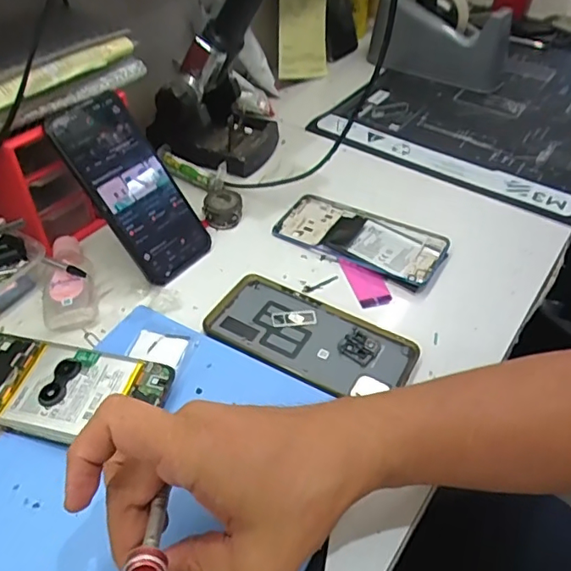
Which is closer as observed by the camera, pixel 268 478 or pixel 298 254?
pixel 268 478

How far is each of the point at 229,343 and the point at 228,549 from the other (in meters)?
0.197

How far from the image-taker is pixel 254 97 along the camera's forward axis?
0.717 meters

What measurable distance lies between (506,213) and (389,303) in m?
0.202

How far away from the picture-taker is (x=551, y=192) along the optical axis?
1.936 ft

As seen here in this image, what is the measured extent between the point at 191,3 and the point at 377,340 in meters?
0.480

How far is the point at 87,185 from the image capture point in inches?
18.07

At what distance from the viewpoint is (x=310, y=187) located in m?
0.601

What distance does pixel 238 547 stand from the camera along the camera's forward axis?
0.243 meters

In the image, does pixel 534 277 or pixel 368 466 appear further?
pixel 534 277

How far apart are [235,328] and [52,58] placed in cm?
26.7

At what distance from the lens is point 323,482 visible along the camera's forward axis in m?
0.251

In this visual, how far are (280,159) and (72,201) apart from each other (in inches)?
9.85

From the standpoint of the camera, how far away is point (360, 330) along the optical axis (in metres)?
0.442

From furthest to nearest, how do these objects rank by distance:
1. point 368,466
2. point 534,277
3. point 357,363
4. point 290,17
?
1. point 290,17
2. point 534,277
3. point 357,363
4. point 368,466

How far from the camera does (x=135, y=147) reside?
1.604ft

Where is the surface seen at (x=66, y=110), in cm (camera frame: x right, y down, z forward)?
(-18.6, -14.9, 45.3)

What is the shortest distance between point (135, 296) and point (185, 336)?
7.2cm

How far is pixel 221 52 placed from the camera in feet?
1.846

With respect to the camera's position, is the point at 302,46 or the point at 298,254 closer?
the point at 298,254

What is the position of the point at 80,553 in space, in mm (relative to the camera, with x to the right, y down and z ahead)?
(-122, 159, 316)

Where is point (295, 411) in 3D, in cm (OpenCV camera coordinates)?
(0.5, 6.7, 28.2)

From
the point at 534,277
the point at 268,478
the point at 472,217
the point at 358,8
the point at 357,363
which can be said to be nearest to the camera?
the point at 268,478
